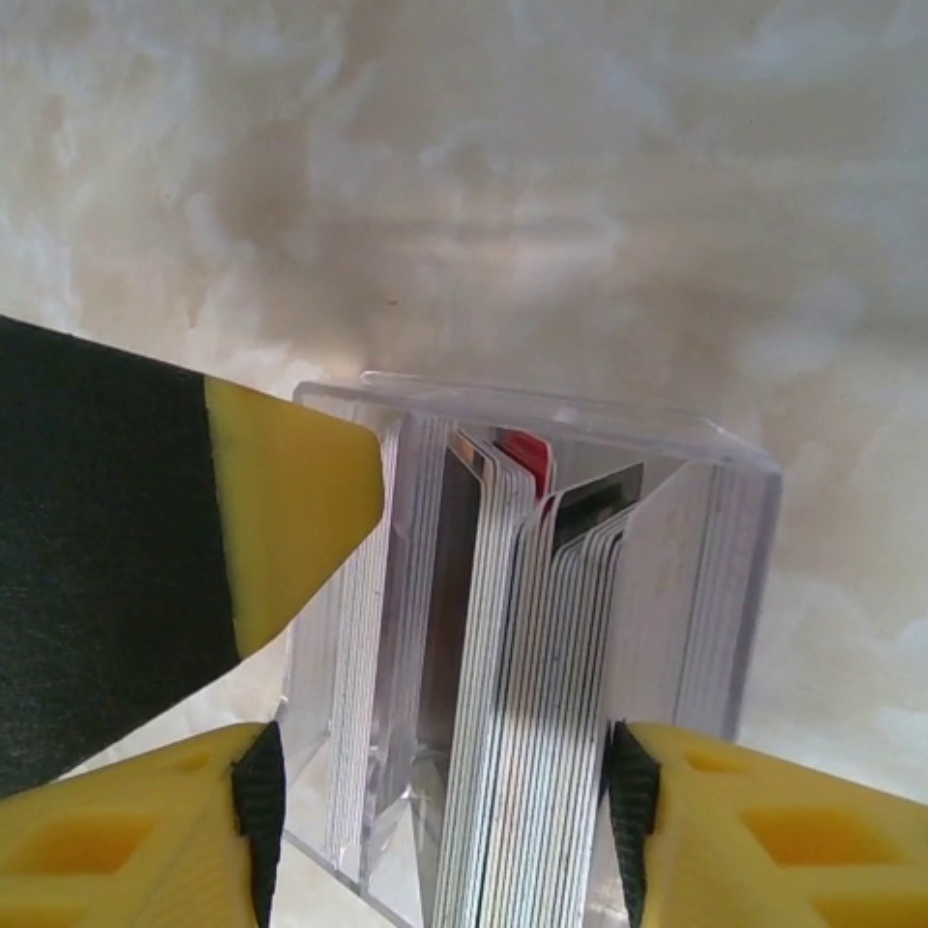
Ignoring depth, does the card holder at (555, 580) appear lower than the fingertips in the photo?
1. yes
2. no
2. no
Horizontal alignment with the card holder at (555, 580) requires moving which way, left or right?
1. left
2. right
2. right
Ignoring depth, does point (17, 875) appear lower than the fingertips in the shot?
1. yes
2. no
1. yes
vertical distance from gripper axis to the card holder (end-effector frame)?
up by 0.4 inches
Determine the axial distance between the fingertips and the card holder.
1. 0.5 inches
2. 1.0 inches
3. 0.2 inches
2. 1.0 inches
